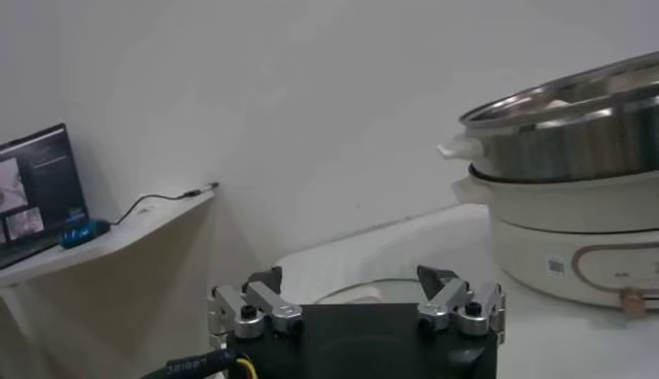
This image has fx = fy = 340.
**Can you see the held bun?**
no

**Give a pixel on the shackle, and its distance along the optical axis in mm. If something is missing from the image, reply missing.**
missing

**Find the steamer. Give the pixel, then the depth in mm. If something is missing from the image, reply missing.**
577,134, 296 mm

**Report the depth value at pixel 388,105. Give it in mm. Tell me briefly.**
730 mm, roughly.

